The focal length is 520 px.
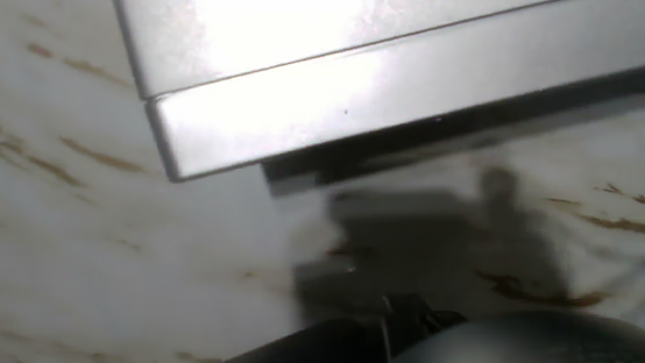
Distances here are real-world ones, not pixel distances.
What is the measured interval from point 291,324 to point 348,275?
6.3 centimetres

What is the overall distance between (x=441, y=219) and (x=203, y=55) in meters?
0.321

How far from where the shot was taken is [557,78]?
0.489ft

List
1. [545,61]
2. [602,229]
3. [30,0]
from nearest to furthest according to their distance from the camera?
[545,61] < [30,0] < [602,229]

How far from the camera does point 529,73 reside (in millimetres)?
148

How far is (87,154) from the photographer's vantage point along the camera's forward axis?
1.345 feet

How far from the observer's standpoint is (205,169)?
0.148 meters

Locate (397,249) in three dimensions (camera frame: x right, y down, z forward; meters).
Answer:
(0.061, 0.056, 0.431)

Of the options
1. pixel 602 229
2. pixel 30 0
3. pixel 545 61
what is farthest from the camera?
pixel 602 229

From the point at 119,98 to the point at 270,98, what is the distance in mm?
300

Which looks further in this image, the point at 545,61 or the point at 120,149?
the point at 120,149

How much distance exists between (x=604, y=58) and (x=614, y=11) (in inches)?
0.51

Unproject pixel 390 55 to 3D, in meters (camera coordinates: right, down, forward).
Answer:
(0.019, -0.035, 0.145)

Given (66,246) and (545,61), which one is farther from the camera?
(66,246)

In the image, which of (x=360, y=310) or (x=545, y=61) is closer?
(x=545, y=61)

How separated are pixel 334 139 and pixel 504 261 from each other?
0.334 metres

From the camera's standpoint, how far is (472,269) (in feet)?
1.432

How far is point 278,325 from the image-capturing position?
43.4 cm

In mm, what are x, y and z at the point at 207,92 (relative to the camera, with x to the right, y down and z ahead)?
(-32, -25, 145)

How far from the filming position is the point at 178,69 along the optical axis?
144 mm

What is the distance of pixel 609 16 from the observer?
147mm

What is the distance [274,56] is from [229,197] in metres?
0.286

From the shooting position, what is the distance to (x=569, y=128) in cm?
42.5
